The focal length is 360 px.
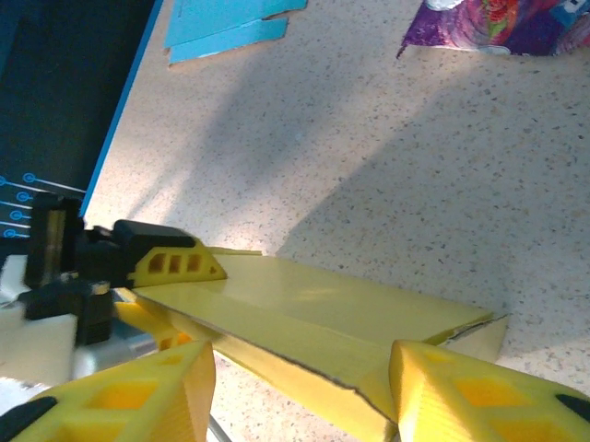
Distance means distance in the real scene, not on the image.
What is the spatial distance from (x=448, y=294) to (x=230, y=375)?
0.219m

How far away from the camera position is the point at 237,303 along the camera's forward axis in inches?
6.19

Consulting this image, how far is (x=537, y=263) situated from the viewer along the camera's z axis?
0.205m

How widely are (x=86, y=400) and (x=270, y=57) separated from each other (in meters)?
0.406

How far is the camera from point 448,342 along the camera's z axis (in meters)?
0.132

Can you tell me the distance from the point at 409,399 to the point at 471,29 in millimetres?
246

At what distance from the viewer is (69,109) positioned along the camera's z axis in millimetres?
655

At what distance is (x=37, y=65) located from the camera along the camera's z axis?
604mm

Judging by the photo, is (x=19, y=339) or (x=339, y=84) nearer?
(x=19, y=339)

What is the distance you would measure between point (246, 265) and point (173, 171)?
277 millimetres

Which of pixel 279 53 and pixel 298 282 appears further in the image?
pixel 279 53

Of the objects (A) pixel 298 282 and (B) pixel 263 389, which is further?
(B) pixel 263 389

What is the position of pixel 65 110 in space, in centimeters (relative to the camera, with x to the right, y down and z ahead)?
(-42.1, -21.0, 65.3)

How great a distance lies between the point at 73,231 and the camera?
6.71 inches

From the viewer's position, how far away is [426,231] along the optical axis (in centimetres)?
25.1

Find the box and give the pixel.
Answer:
[323, 321]

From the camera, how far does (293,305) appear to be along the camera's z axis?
0.166 metres

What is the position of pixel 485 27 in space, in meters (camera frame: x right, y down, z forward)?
(0.124, -0.130, 0.234)
